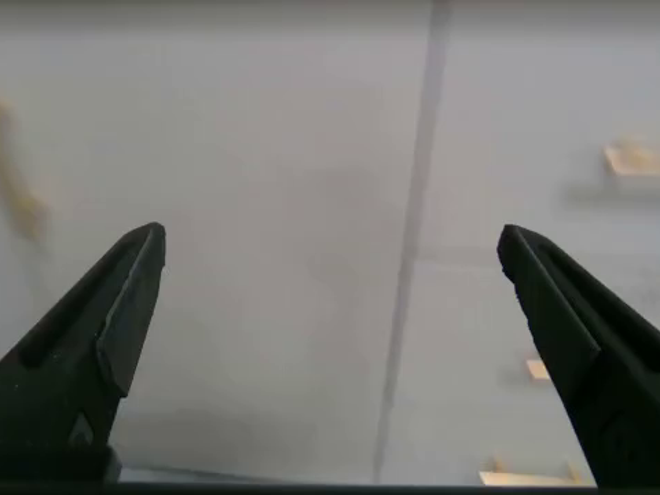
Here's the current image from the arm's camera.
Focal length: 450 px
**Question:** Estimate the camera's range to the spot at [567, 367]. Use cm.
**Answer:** From the viewpoint of this photo, the spot at [567, 367] is 10.2 cm away.

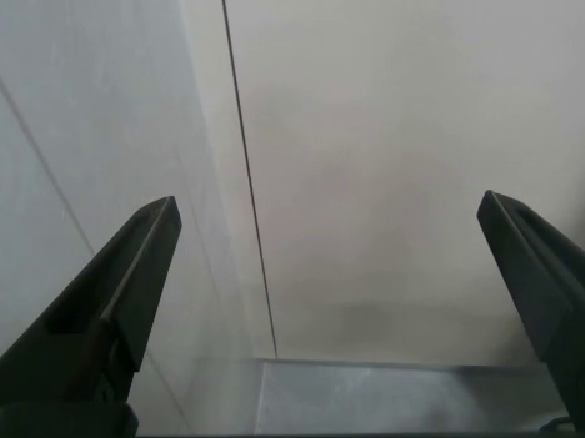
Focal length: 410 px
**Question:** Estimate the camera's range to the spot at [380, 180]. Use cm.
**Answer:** From the viewpoint of this photo, the spot at [380, 180] is 39.1 cm away.

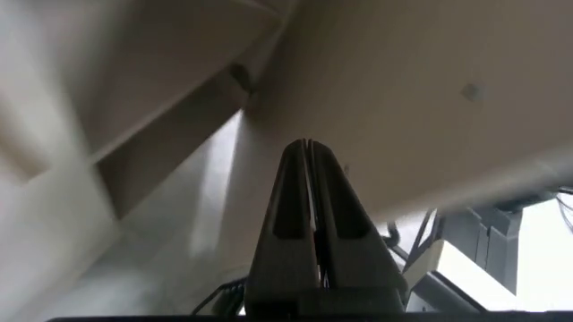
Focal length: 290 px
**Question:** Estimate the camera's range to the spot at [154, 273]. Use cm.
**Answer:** From the viewpoint of this photo, the spot at [154, 273] is 61.4 cm away.

